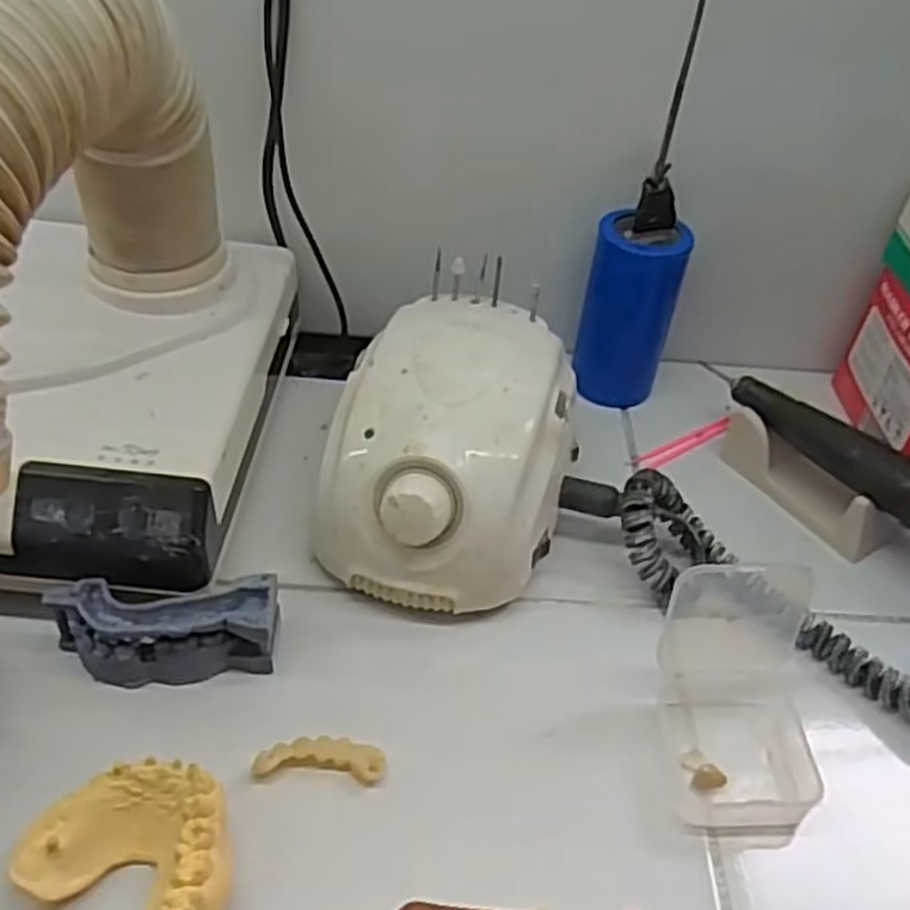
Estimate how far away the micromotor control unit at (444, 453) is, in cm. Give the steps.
Edge pixels: (444, 293), (444, 611)
Real size: about 14.9 cm
Apparent size = 611 - 293 = 318 px
Focal length: about 890 px
Distance from the camera = focal length * real size / apparent size = 890 * 14.9 / 318 = 41.7 cm
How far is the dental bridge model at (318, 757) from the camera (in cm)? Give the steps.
Edge pixels: (255, 757), (386, 765)
Real size: about 5.0 cm
Apparent size = sqrt((386 - 255)^2 + (765 - 757)^2) = 131 px
Distance from the camera = focal length * real size / apparent size = 890 * 5.0 / 131 = 34.0 cm
